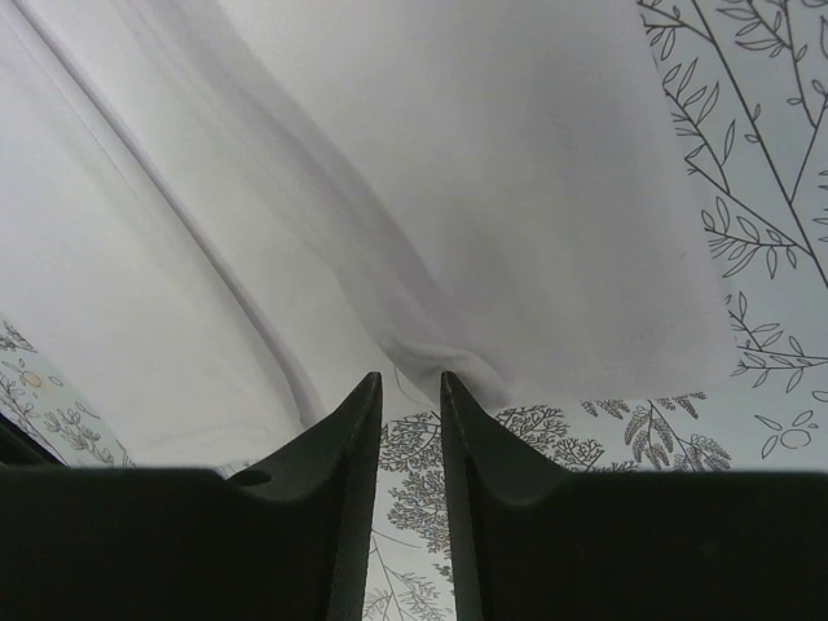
Q: lateral offset of the white cloth at x=470, y=158 from the gripper fingers?
A: right: 0.015m
Q: What forward distance along the gripper's pointing direction separates the fingertips from the white cloth at x=470, y=158?
A: 0.031m
